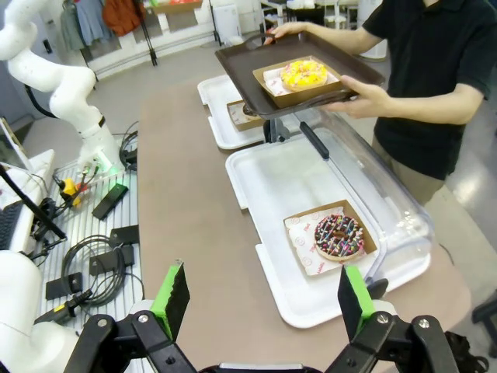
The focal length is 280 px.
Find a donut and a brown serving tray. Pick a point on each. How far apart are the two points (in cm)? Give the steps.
Donut: pixel (338, 233), depth ≈ 49.5 cm
Brown serving tray: pixel (318, 47), depth ≈ 65.9 cm
Offset across the image ≈ 45.8 cm
Depth offset = 65.9 - 49.5 = 16.4 cm
Distance = sqrt(offset across the image^2 + depth offset^2) = sqrt(45.8^2 + 16.4^2) = 48.6 cm
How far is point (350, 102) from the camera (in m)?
0.457
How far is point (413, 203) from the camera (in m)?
0.362
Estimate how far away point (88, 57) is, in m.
3.410
